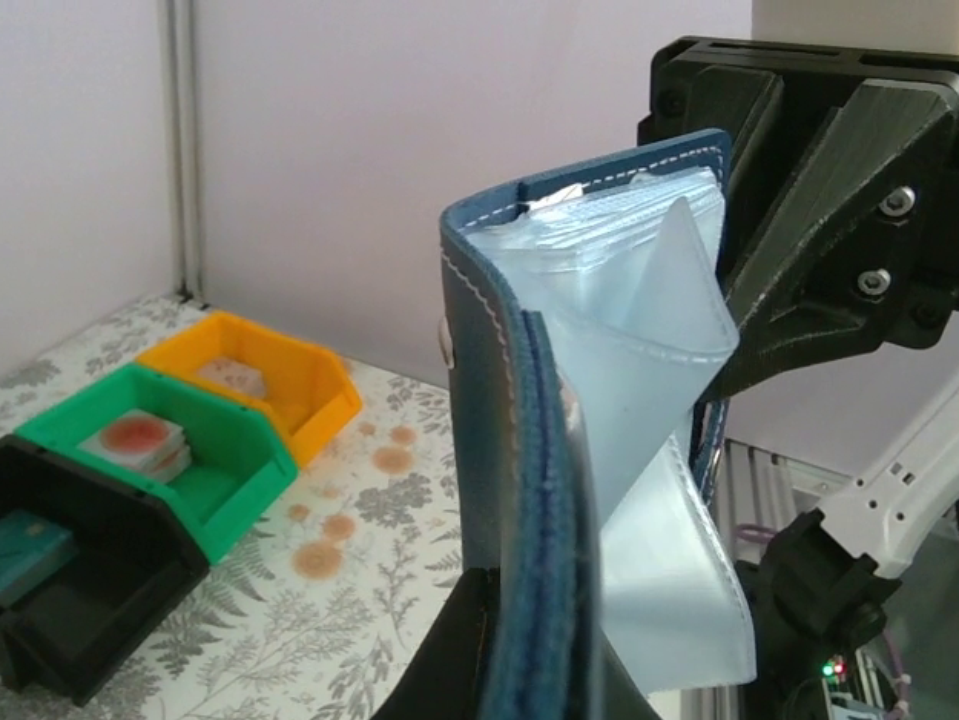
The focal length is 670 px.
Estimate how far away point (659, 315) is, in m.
0.106
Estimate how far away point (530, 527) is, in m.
0.069
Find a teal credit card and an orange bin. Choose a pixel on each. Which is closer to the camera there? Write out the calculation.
Teal credit card: pixel (13, 556), depth ~ 48.4 cm
Orange bin: pixel (310, 406), depth ~ 70.4 cm
Compare the depths: 48.4 < 70.4
Closer to the camera: teal credit card
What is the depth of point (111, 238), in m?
0.750
